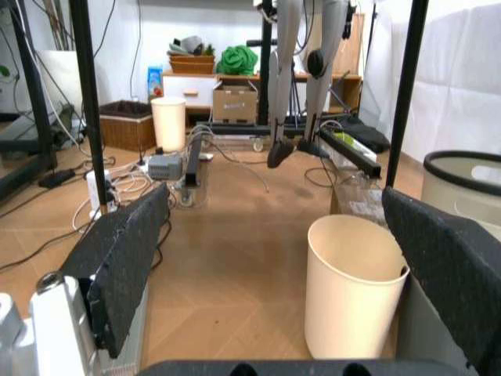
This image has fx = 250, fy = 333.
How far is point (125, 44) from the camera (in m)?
2.304
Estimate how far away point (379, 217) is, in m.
0.791
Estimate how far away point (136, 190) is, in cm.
134.3
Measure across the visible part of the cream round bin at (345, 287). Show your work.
Actual size ≈ 19.5 cm
Edges: (307, 286), (400, 289)
Size in pixels = sqrt((400 - 307)^2 + (289 - 286)^2) = 93 px
